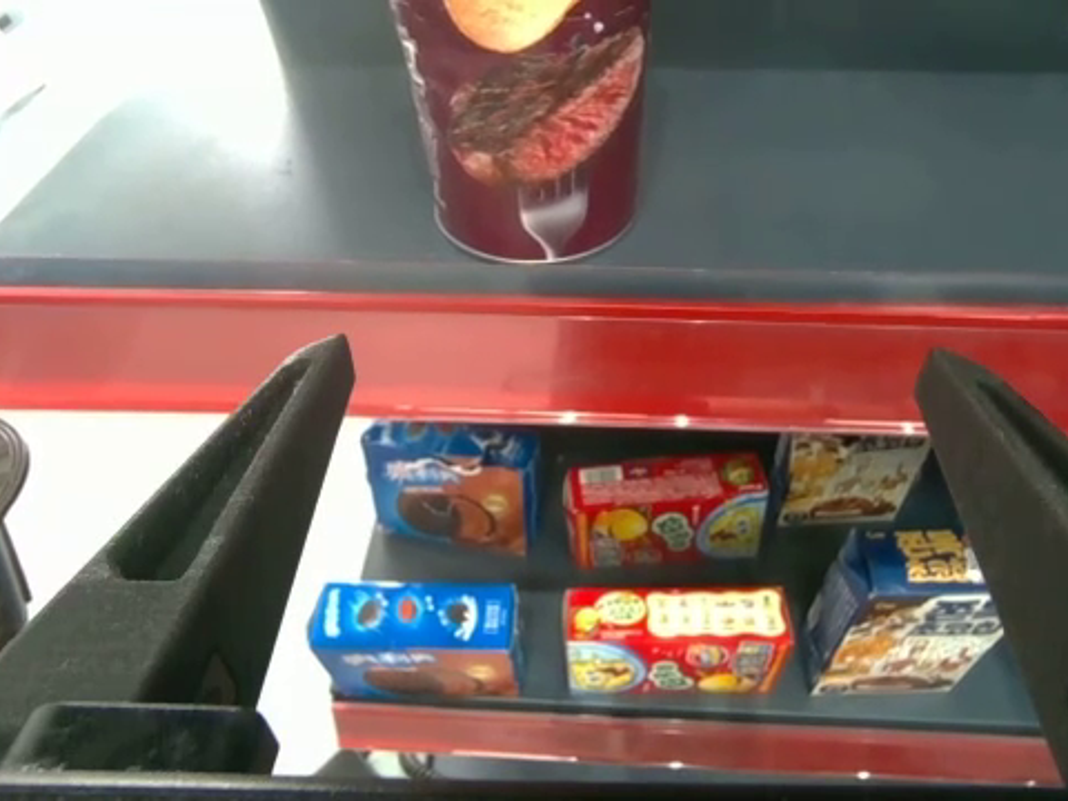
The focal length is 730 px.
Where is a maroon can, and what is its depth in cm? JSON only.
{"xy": [523, 65], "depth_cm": 17.2}
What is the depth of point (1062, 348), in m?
0.208
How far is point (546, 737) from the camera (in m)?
0.482
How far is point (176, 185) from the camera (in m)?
0.248
